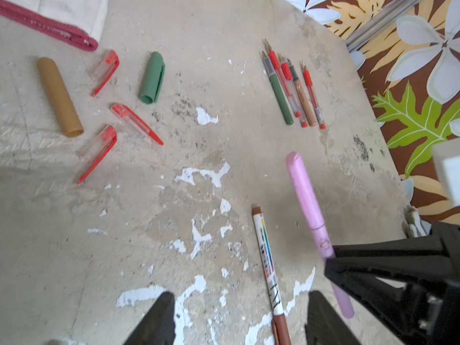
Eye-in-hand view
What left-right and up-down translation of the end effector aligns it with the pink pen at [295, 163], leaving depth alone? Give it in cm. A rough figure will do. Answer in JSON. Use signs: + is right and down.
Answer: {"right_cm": 4, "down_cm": 0}
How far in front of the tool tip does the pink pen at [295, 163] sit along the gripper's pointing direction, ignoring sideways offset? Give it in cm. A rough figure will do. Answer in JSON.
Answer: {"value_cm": 11}
